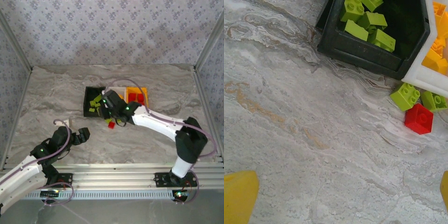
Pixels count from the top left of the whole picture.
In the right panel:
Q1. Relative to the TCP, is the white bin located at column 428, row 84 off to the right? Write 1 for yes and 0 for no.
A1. 1

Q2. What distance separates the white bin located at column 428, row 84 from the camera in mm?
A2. Approx. 262 mm

